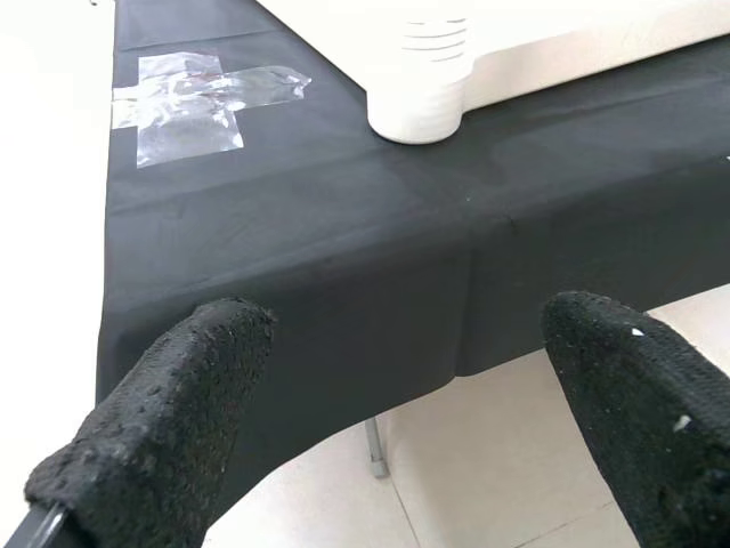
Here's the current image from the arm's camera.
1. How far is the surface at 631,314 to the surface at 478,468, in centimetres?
91.5 cm
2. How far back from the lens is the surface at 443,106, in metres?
0.266 m
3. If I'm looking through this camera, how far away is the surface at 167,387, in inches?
2.5 in
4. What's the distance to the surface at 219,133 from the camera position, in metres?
0.305 m
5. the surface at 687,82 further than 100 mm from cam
yes
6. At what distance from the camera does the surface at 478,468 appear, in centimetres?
89.9 cm
